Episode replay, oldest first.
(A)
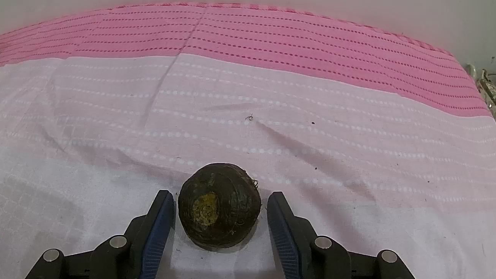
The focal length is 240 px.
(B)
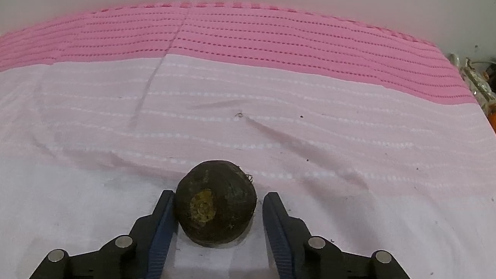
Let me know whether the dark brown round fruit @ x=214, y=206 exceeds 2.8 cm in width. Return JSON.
{"answer": true}
